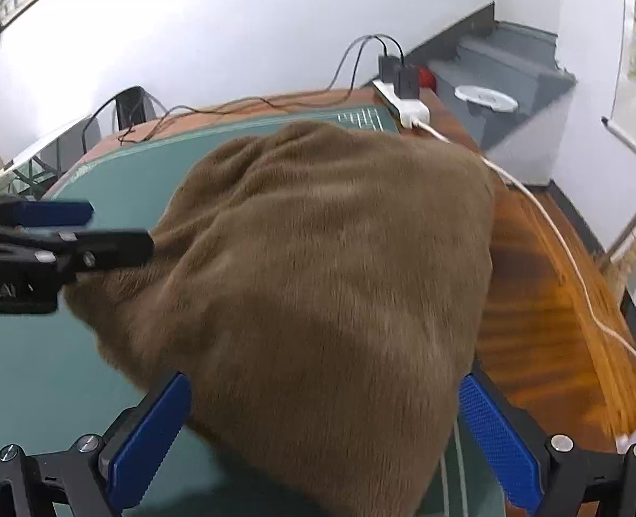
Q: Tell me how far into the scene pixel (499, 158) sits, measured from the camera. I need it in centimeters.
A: 131.0 centimeters
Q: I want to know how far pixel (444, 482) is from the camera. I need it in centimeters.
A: 15.5 centimeters
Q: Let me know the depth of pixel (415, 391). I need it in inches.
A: 4.7 inches
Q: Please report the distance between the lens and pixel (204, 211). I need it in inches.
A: 9.0 inches
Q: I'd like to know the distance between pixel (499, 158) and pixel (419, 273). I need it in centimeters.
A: 146.9 centimeters
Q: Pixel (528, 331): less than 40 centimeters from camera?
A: yes
